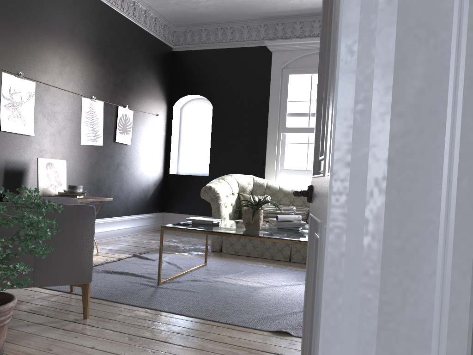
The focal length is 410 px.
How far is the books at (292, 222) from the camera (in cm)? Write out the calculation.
Endpoints: (274, 222), (306, 222)
Physical span ≈ 34.0 cm
Span in the image = 306 − 274 = 32 px
Distance = focal length × physical span / span in the image = 410 × 34.0 / 32 = 435.6 cm
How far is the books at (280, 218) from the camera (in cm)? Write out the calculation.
Endpoints: (263, 219), (301, 219)
Physical span ≈ 39.5 cm
Span in the image = 301 − 263 = 38 px
Distance = focal length × physical span / span in the image = 410 × 39.5 / 38 = 426.2 cm
